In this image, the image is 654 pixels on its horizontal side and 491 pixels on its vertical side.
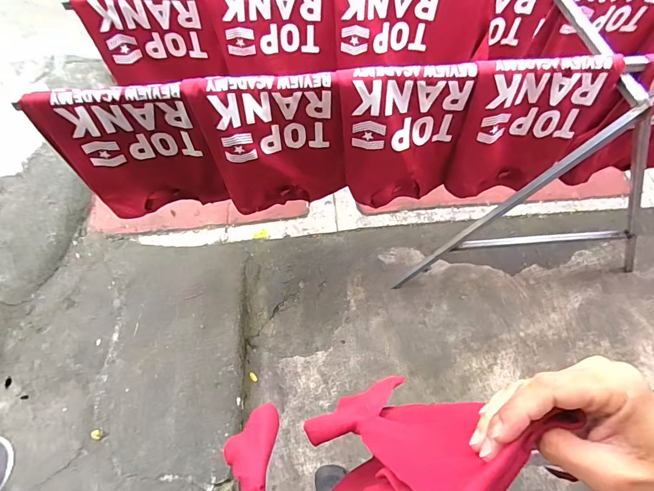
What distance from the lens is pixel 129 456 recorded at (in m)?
1.007

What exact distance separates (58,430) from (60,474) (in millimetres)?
108

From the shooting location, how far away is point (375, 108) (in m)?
0.751

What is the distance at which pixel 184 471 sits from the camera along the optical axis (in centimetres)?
97.6

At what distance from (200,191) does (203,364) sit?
0.502 meters

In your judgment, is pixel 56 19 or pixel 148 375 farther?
pixel 56 19

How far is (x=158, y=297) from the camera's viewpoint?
1231 mm

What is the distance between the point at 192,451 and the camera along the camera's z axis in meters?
0.997

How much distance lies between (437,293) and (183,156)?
2.770ft

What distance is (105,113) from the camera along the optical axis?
0.744 meters

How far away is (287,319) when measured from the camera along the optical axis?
123.7cm

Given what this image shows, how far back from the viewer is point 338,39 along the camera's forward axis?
953 mm

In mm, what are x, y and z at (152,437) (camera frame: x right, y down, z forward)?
(-455, 501, 1026)

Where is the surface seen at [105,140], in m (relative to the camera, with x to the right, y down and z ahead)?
(-0.442, -0.208, 0.791)

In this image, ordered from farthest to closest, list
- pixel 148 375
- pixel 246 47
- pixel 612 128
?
1. pixel 148 375
2. pixel 246 47
3. pixel 612 128

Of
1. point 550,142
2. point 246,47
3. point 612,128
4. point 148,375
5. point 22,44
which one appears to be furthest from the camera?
point 22,44

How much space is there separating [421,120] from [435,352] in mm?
705

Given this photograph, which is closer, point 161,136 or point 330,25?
point 161,136

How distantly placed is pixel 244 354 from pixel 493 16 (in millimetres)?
1115

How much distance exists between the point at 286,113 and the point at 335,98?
100mm

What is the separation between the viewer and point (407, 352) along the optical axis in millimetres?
1182

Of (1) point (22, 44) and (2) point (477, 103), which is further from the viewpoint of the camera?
(1) point (22, 44)

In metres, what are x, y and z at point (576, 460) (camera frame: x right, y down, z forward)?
(0.139, 0.120, 0.214)
